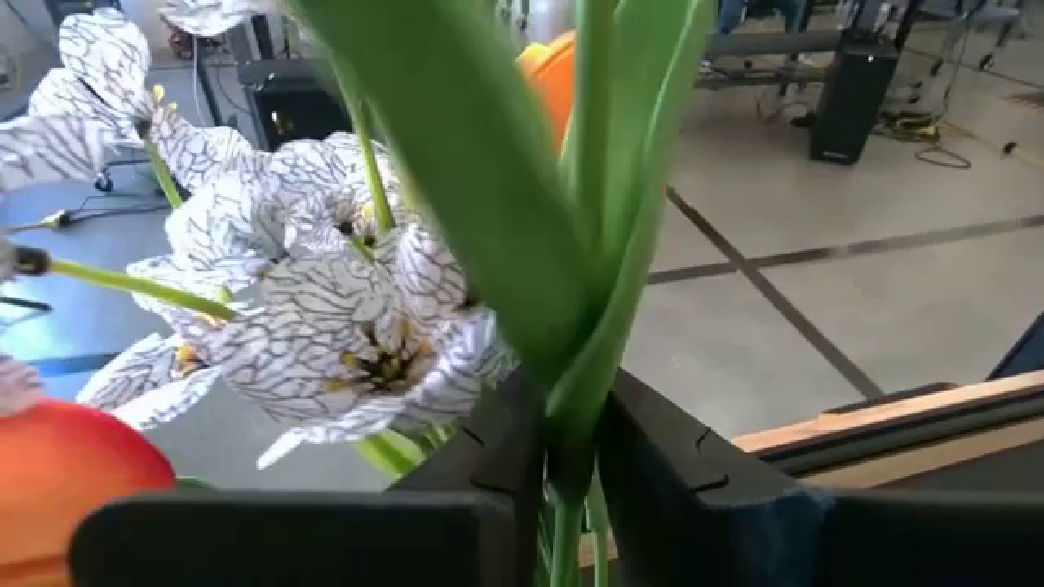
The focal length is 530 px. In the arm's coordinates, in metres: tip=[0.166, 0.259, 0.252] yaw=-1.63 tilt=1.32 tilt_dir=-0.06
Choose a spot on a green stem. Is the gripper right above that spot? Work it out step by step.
Green stem: at (570, 406)
Going straight down, the gripper lands at: (574, 390)
Gap right in the image ≈ -0.002 m
Gap up in the image ≈ -0.017 m
Image right, in the arm's axes = (cos(yaw), sin(yaw)) = (cos(-1.63), sin(-1.63)) = (-0.059, -0.998)
Image up, in the arm's axes = (-sin(yaw), cos(yaw)) = (0.998, -0.059)
Move = gap right * image right + gap up * image up = -0.002 * (-0.059, -0.998) + (-0.017) * (0.998, -0.059) = (-0.017, 0.003) m
New position = tip + move = (0.166, 0.259) + (-0.017, 0.003) = (0.149, 0.262) m
Length of the move = sqrt((-0.017)^2 + 0.003^2) = 0.017 m
Lined up (within 0.02 m)? 0.017 < 0.02, so yes
